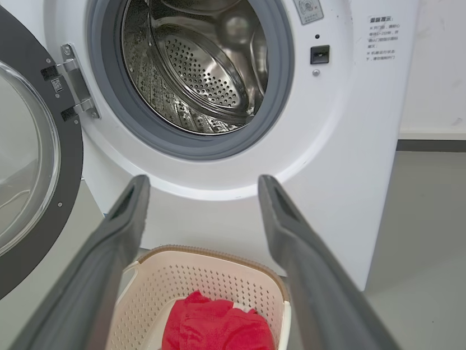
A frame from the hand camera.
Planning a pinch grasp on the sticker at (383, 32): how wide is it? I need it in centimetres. ~3 cm
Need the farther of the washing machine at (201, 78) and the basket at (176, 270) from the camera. the washing machine
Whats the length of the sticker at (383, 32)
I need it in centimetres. ~5 cm
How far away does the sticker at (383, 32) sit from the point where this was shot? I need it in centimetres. ~30 cm
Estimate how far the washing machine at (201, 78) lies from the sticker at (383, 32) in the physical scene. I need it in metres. ~0.57 m
